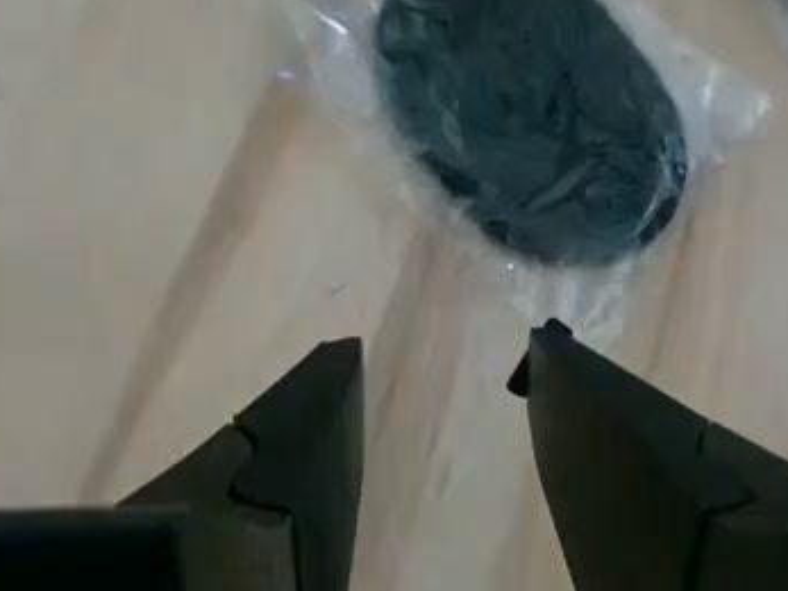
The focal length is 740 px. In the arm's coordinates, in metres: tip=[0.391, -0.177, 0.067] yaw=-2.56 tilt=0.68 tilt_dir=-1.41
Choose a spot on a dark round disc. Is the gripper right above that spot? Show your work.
Dark round disc: at (527, 101)
Where the gripper would land: (328, 379)
Offset right in the image ≈ 0.053 m
Offset up in the image ≈ 0.075 m
Image right, in the arm's axes = (cos(yaw), sin(yaw)) = (cos(-2.56), sin(-2.56)) = (-0.836, -0.549)
Image up, in the arm's axes = (-sin(yaw), cos(yaw)) = (0.549, -0.836)
Move = offset right · image right + offset up · image up = 0.053 · (-0.836, -0.549) + 0.075 · (0.549, -0.836) = (-0.003, -0.092) m
Goal = tip + move = (0.391, -0.177) + (-0.003, -0.092) = (0.388, -0.269) m
Distance to move = √((-0.003)² + (-0.092)²) = 0.092 m
Lined up (within 0.02 m)? 0.092 ≥ 0.02, so no
